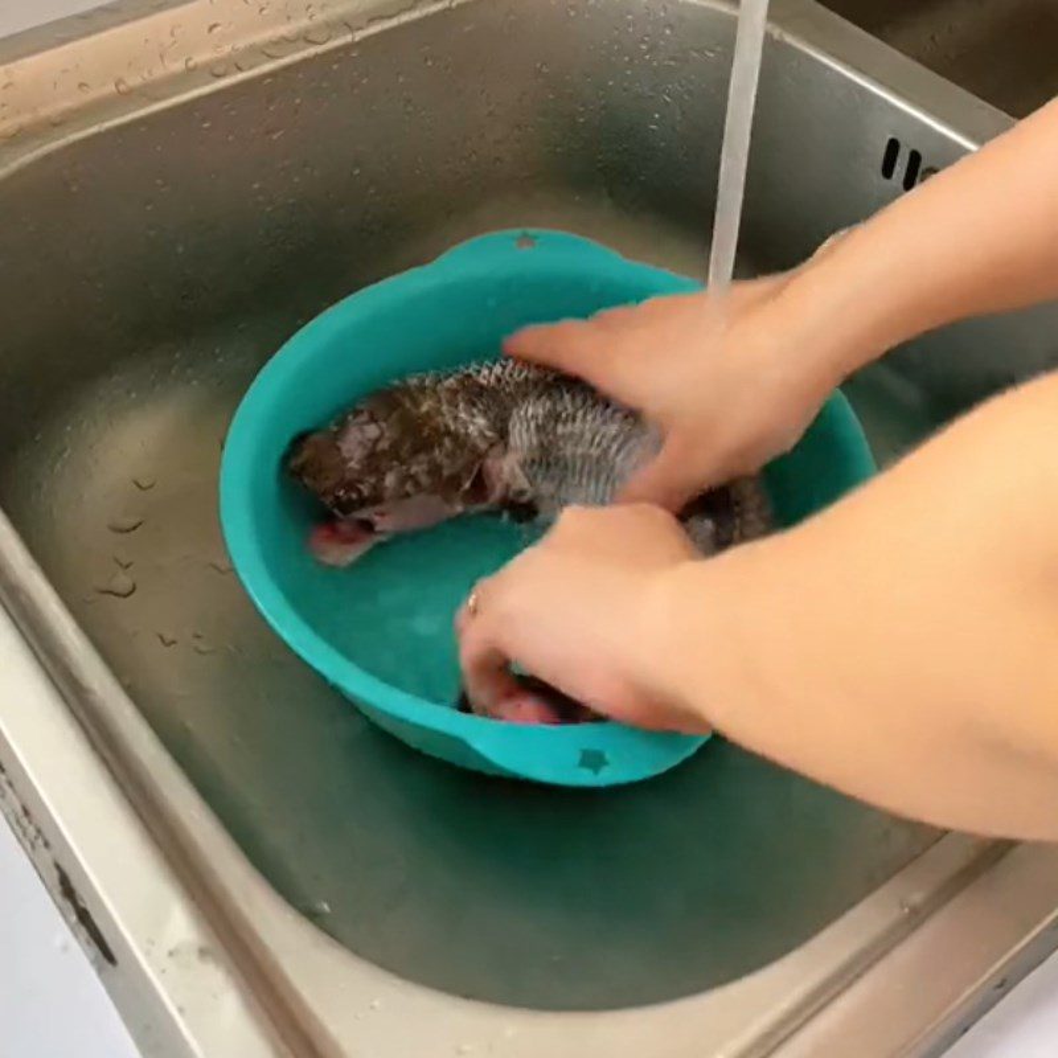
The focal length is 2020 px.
<question>Tell me how wide the teal plastic basin at <443, 564> is. Report lengths in inches.</question>
<answer>11.5 inches.</answer>
<question>i need the depth for the teal plastic basin at <443, 564>
Report lengths in inches.</question>
<answer>39.7 inches.</answer>
